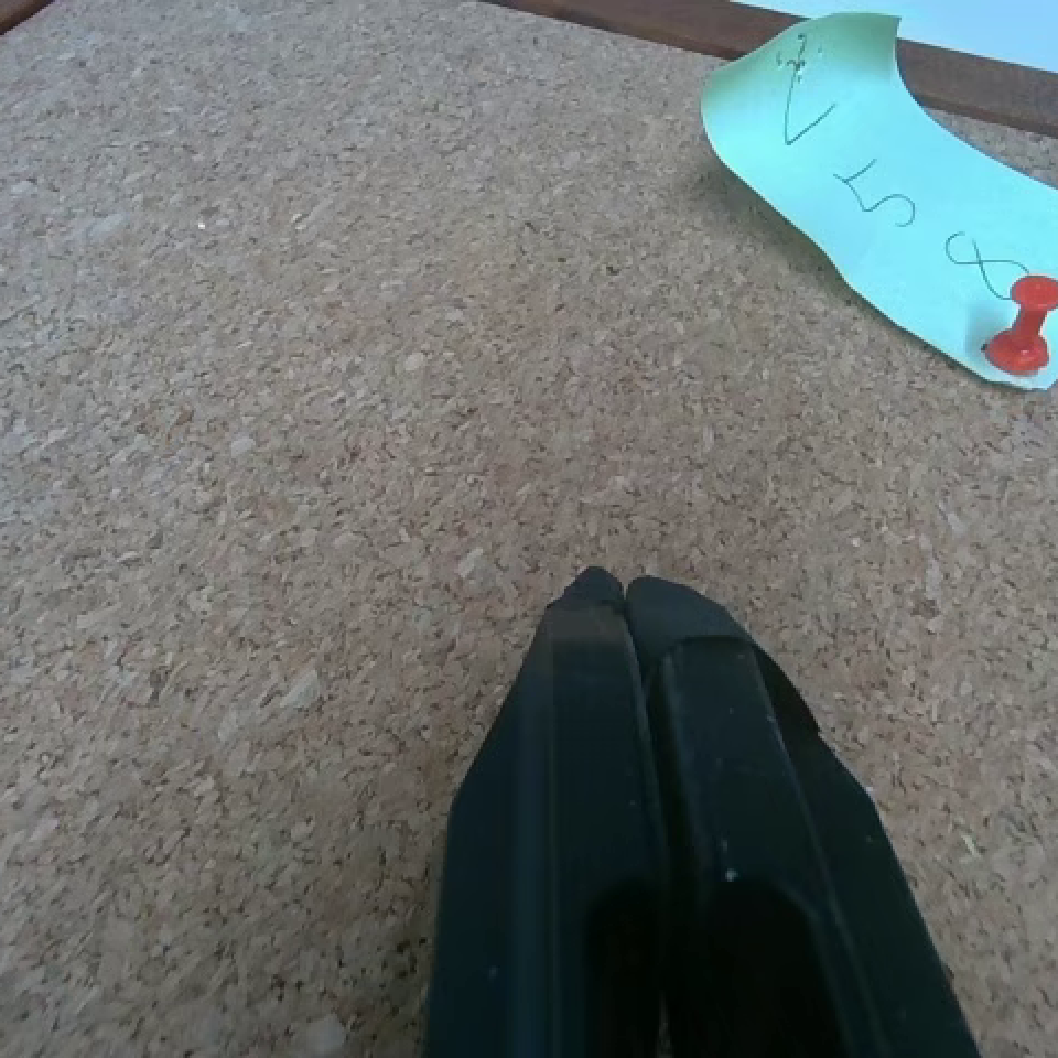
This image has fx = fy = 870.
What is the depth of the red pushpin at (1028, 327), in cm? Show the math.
Real size ≈ 1.4 cm
Edge pixels: (1007, 370), (1052, 280)
Apparent size = √((1052 − 1007)² + (370 − 280)²) = 101 px
Distance from the camera = focal length × real size / apparent size = 870 × 1.4 / 101 = 12.1 cm
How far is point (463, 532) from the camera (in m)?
0.112
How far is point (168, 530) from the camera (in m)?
0.112
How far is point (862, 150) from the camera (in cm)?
15.4
